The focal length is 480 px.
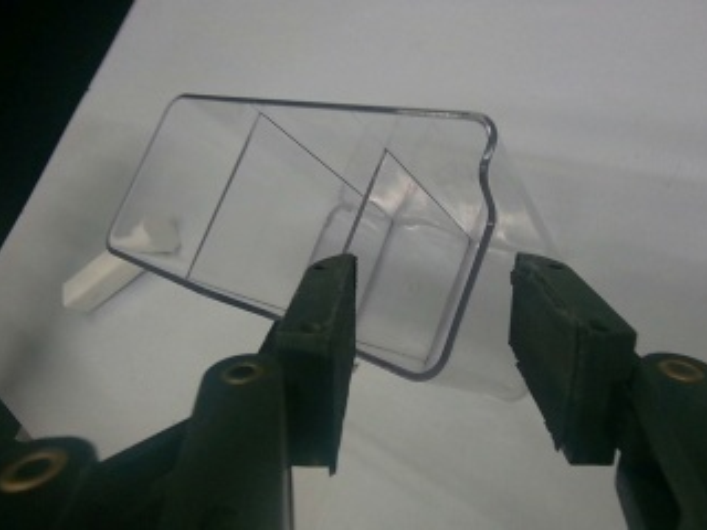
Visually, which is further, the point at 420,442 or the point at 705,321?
the point at 420,442

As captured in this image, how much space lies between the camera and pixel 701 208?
0.527 ft

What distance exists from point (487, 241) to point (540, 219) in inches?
4.52

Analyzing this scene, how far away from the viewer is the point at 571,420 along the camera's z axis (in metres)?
0.074

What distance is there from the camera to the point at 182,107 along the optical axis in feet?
0.561

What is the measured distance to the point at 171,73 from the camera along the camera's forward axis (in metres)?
0.392

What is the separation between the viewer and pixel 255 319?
261mm

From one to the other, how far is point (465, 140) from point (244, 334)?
186 mm

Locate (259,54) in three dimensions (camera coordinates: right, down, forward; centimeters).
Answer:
(-6.4, -14.5, 33.6)

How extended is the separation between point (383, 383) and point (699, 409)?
15.9 cm

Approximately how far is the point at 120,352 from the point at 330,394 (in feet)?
0.939

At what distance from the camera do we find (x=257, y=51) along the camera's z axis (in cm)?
33.7

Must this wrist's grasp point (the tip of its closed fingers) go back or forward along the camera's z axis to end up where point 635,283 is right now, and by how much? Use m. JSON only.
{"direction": "forward", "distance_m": 0.055}

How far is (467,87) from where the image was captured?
23.2 cm

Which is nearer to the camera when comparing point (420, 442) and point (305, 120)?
point (305, 120)

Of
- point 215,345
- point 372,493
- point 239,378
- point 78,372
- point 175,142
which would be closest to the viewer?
point 239,378

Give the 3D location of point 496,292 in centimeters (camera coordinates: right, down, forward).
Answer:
(5.9, 1.1, 19.3)

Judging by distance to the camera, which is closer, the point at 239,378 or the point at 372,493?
the point at 239,378

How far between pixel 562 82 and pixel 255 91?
0.201m

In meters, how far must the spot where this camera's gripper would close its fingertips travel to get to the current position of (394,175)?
0.051

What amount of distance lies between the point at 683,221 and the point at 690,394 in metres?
0.130

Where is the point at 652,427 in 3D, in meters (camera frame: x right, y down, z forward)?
(0.039, 0.021, 0.060)

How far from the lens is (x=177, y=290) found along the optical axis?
0.304m

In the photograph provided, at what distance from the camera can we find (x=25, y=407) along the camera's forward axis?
1.177 feet

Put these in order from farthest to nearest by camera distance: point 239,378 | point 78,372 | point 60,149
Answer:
point 60,149 > point 78,372 > point 239,378

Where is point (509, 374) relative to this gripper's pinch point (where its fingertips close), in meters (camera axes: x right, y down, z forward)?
(0.042, 0.036, 0.069)

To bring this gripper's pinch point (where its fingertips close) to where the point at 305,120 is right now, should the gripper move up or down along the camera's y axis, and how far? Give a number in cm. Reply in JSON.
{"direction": "up", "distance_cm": 4.9}
